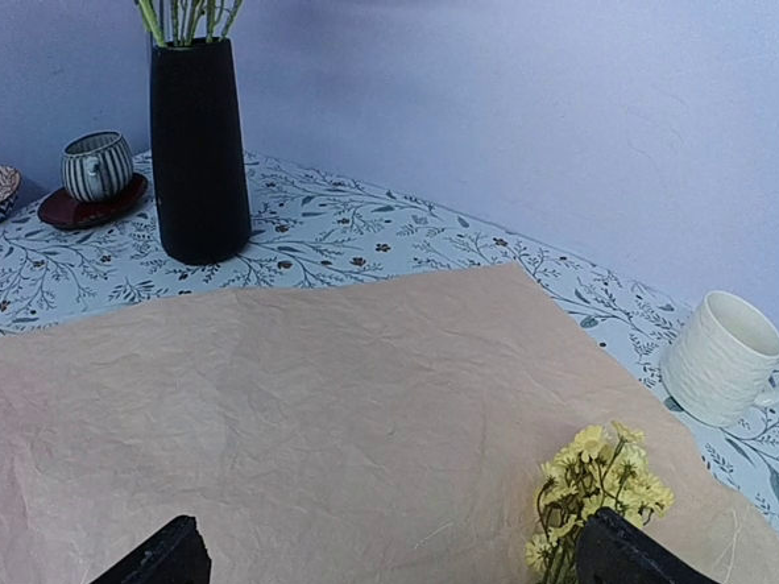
If the wrist camera were remounted upside down, on which side of the vase at (195, 125) would the gripper show up in its photos, right or left?
=> left
Measured horizontally, which is nearer the left border of the photo: the vase at (195, 125) or the cream mug at (717, 368)?
=> the vase
Which of the gripper's sides, left or right, faces the cream mug at (717, 368) from the wrist camera's view?
=> right
